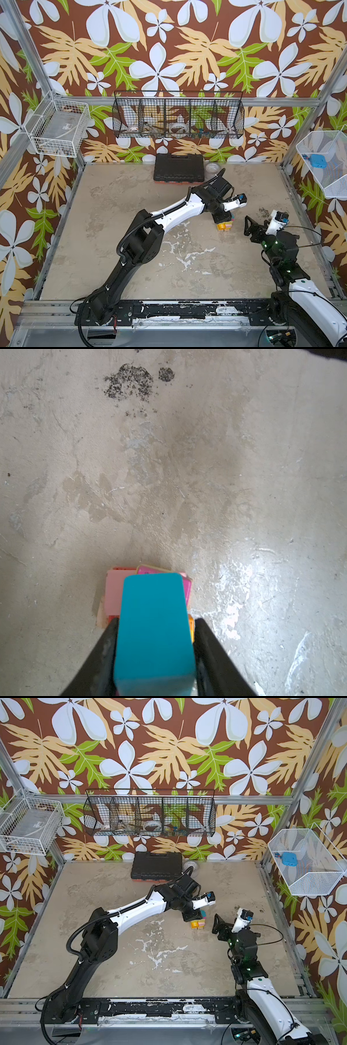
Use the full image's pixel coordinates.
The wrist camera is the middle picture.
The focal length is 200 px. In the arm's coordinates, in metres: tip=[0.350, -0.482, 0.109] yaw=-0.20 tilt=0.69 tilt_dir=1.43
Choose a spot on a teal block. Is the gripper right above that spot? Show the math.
Teal block: pixel (153, 628)
Spot straight below the gripper: (156, 633)
Error right in the picture ≈ 0.000 m
Error up in the picture ≈ 0.006 m
Picture right, in the arm's axes = (cos(yaw), sin(yaw)) = (cos(-0.20), sin(-0.20)) = (0.980, -0.199)
Picture up, in the arm's axes = (-sin(yaw), cos(yaw)) = (0.199, 0.980)
Move = error right · picture right + error up · picture up = 0.000 · (0.980, -0.199) + 0.006 · (0.199, 0.980) = (0.001, 0.006) m
New position = tip + move = (0.350, -0.482) + (0.001, 0.006) = (0.351, -0.476) m
Distance to move = √(0.001² + 0.006²) = 0.006 m
Lined up (within 0.02 m)? 0.006 < 0.02, so yes
